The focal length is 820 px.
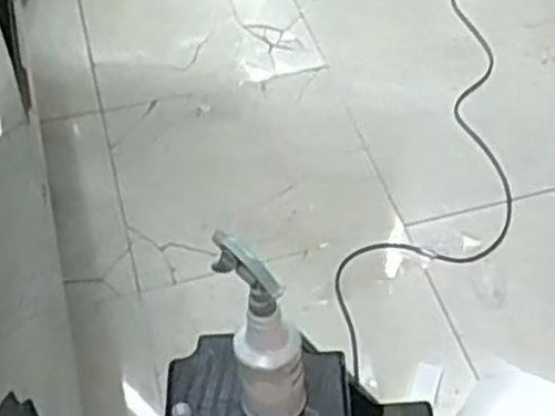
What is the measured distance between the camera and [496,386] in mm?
1607

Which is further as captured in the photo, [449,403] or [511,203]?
[511,203]

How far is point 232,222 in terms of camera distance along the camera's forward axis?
204.9 centimetres

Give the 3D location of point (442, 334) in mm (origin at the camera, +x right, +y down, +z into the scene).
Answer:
(370, 284, 1811)

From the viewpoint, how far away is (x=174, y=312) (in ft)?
6.346

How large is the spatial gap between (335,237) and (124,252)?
0.503 metres

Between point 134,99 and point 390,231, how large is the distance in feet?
2.834

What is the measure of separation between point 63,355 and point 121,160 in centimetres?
60.0

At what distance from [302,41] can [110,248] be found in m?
0.947

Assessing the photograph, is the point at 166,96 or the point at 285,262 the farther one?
the point at 166,96

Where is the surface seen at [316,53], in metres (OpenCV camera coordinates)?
(0.117, -0.456, 2.467)

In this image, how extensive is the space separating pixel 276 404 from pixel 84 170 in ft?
3.834

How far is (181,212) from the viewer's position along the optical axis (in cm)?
204.5

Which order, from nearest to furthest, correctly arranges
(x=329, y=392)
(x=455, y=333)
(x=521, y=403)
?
(x=329, y=392) → (x=521, y=403) → (x=455, y=333)

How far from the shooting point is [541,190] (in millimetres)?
1999

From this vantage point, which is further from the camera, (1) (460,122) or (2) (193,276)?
(1) (460,122)

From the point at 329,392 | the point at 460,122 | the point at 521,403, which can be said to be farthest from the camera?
the point at 460,122

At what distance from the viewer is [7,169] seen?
5.771ft

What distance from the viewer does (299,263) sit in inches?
77.00

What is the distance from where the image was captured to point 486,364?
5.496 feet

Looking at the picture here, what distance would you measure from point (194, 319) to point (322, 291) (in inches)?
12.08

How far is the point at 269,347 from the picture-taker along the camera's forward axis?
102.2 cm

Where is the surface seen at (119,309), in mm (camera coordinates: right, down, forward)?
(-356, 230, 1887)
